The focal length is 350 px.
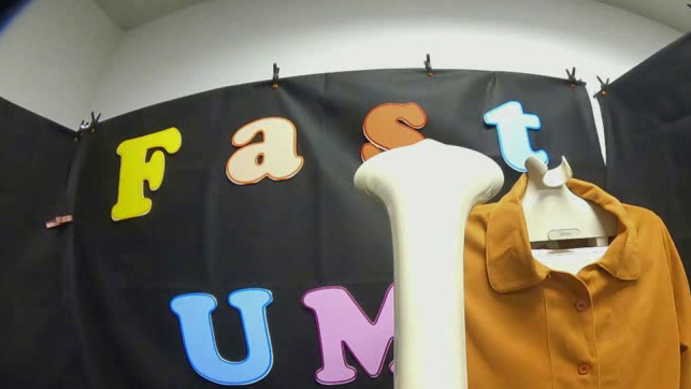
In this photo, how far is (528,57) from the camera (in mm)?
1160

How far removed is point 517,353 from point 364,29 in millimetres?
1308

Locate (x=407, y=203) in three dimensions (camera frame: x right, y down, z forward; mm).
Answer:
(27, 4, 154)

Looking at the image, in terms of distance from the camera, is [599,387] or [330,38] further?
[330,38]

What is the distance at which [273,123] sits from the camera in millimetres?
1098

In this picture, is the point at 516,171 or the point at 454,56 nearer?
the point at 516,171

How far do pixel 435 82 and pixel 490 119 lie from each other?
0.779 ft

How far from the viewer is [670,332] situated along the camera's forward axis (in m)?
0.289

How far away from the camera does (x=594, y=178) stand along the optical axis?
987 millimetres

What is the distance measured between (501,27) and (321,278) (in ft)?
4.254

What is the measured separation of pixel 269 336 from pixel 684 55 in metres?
1.564

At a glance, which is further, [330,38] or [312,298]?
[330,38]

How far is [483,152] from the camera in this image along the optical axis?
102.8cm

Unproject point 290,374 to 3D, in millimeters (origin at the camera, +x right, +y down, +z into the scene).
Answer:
(-184, 562, 869)

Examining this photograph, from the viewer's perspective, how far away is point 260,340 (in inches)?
35.54

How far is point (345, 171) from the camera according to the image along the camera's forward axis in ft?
3.404

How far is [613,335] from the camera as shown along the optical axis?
0.315 m

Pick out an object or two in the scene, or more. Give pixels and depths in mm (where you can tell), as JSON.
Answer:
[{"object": "orange button-up shirt", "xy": [588, 343], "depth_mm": 319}, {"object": "white garment steamer", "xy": [428, 311], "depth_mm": 121}, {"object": "white hanger form", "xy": [561, 209]}]
